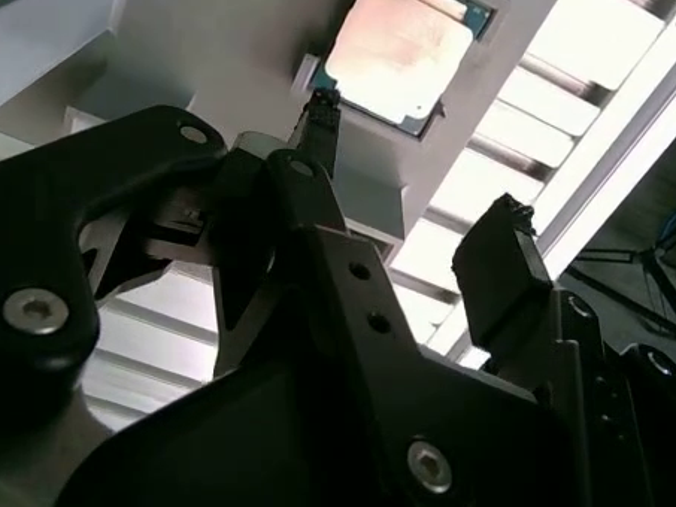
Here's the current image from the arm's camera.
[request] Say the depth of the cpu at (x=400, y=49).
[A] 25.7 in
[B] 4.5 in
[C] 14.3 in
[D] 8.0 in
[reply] [D]
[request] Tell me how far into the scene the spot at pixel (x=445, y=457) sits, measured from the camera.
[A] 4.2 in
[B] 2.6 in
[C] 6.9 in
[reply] [B]
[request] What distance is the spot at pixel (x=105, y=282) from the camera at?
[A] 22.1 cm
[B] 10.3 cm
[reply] [B]
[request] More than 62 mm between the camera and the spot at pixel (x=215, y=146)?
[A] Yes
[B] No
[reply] [A]
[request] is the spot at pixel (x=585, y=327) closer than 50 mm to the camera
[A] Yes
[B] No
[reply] [B]
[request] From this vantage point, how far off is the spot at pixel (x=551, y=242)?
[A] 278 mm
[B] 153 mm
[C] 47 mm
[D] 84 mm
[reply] [A]
